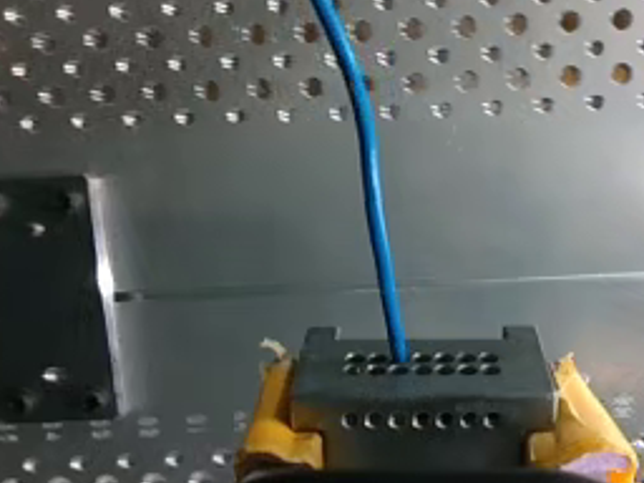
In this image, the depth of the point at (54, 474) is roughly 33.1cm.
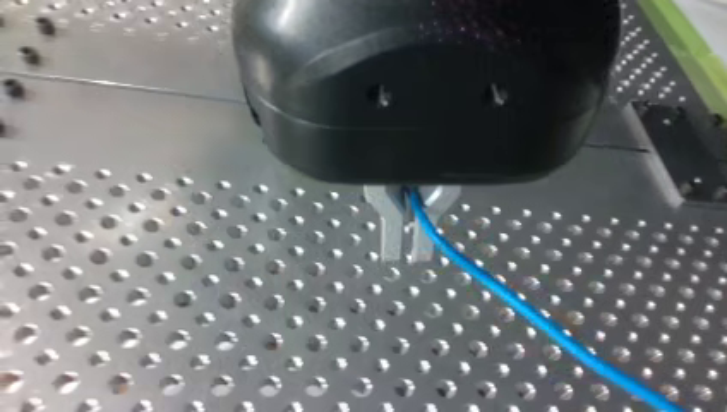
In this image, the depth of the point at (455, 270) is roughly 28.3cm.
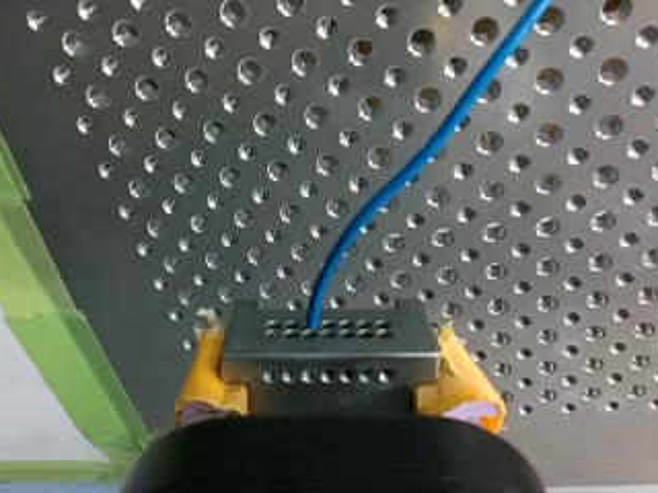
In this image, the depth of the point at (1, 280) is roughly 30.0cm.
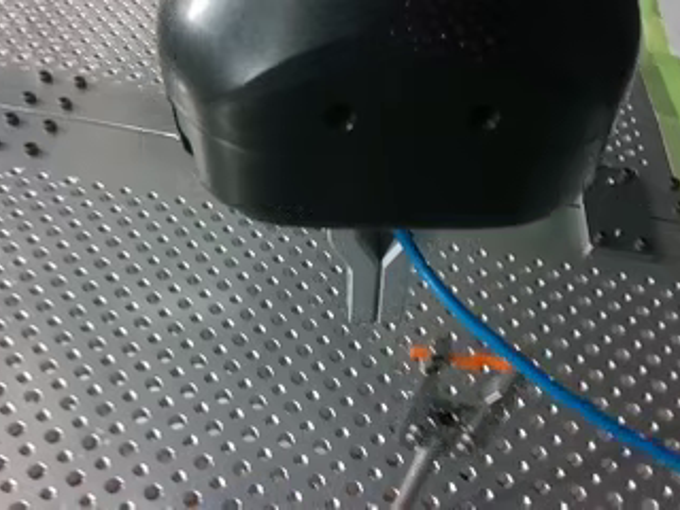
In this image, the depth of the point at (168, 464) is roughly 33.2cm.
